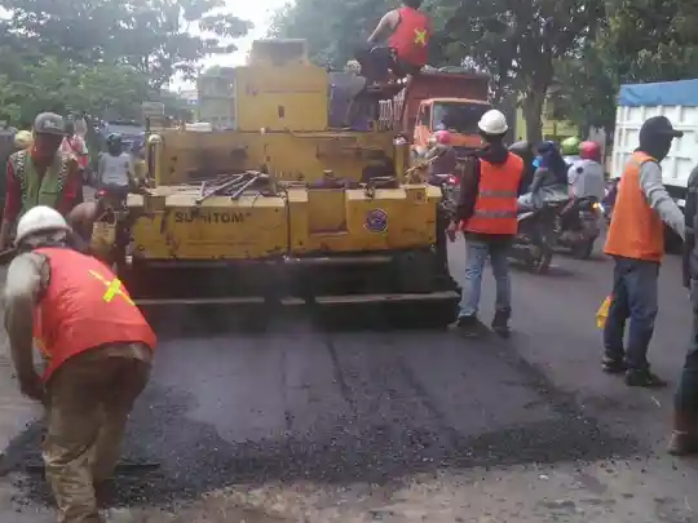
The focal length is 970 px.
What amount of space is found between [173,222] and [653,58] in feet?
36.1

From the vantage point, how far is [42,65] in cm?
2398

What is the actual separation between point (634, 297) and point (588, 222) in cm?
641

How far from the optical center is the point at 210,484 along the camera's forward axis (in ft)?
14.8

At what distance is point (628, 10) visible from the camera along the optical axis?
52.3 ft

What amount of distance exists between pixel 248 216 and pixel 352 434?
2.53m

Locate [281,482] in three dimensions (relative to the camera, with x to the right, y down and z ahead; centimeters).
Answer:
(-32, 104, 455)

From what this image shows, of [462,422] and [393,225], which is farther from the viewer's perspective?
[393,225]

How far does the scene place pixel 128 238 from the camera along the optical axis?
7333mm

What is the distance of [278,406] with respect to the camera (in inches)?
224

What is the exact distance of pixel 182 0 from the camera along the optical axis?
134ft

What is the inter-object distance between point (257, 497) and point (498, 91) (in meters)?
23.8

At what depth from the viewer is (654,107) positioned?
532 inches

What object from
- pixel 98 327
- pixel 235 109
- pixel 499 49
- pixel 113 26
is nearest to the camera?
pixel 98 327

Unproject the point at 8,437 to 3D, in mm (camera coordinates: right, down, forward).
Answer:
(-1833, 946, 5176)

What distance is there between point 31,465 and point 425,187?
3.92 m

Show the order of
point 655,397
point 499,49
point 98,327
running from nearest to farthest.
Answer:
point 98,327 < point 655,397 < point 499,49

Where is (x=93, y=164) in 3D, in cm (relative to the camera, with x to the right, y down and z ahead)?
(-655, -249, 2464)

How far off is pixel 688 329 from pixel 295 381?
3.63 meters

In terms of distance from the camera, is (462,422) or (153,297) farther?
(153,297)

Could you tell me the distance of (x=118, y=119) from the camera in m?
31.6

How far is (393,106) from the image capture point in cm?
1055

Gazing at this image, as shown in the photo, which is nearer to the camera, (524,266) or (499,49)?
(524,266)
